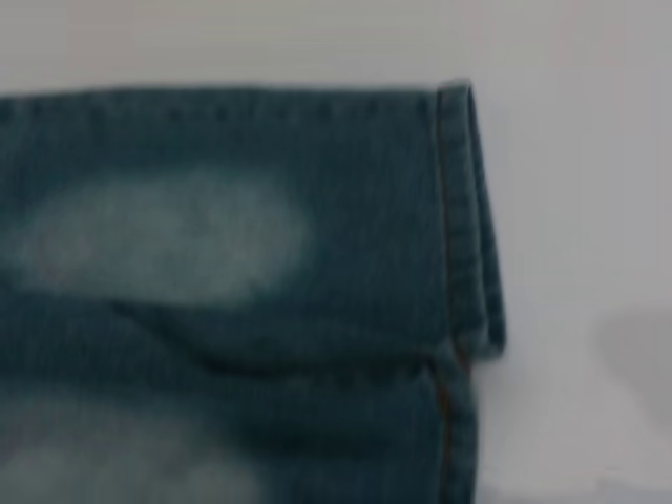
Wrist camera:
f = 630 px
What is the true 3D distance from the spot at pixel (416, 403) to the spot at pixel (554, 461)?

roughly 0.058 m

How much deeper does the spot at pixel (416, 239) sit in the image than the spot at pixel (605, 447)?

roughly 0.052 m

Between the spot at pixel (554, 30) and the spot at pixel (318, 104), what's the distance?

roughly 0.140 m

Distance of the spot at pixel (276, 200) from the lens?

roughly 0.333 m

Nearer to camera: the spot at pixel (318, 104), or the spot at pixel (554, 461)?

the spot at pixel (554, 461)

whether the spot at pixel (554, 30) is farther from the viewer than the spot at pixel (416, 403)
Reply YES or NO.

YES

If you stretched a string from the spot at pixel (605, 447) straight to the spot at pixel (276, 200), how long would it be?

roughly 0.191 m

